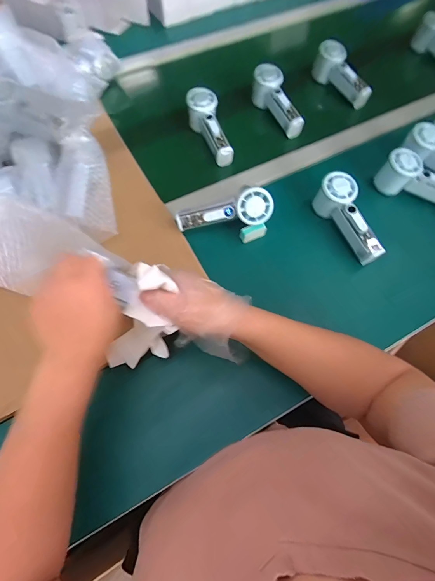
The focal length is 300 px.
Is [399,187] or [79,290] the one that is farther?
[399,187]

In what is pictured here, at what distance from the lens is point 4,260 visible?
1.321 ft

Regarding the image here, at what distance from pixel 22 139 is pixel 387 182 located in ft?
2.096

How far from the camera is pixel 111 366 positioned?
401 millimetres

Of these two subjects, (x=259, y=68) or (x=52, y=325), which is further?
(x=259, y=68)

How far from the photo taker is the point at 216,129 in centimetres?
56.3

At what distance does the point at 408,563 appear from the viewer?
0.179 metres

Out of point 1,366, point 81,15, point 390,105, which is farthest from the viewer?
point 390,105

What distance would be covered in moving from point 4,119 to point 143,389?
1.622 feet

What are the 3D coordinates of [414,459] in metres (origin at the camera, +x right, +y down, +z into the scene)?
(0.160, 0.136, 0.241)

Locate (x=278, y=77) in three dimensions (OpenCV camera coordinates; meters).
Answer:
(0.123, -0.425, 0.599)

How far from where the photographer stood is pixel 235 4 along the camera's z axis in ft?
2.653

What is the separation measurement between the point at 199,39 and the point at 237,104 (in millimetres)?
209

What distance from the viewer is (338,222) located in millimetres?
501

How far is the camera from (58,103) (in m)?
0.495

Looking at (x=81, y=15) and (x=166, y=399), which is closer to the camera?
(x=166, y=399)

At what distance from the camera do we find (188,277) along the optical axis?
1.149 ft

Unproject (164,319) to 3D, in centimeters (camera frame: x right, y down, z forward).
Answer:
(-6.0, 3.3, 33.9)

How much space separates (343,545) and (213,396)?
225 mm

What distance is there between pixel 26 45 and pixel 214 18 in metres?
0.622

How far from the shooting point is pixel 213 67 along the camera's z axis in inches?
37.31

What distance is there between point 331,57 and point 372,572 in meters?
0.830

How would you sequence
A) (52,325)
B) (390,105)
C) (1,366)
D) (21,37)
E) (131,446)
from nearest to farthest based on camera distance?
(52,325), (131,446), (1,366), (21,37), (390,105)
